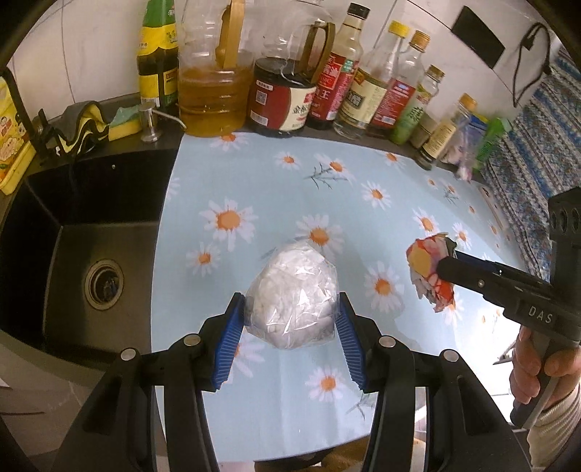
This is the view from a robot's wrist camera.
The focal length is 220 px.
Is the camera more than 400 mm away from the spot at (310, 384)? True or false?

false

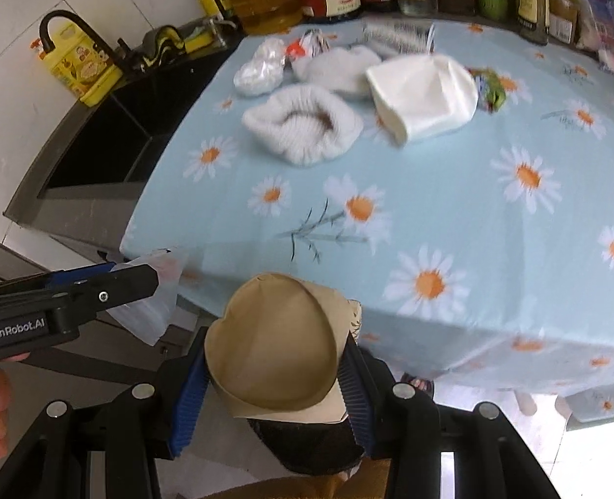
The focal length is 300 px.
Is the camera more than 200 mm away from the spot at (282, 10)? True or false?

true

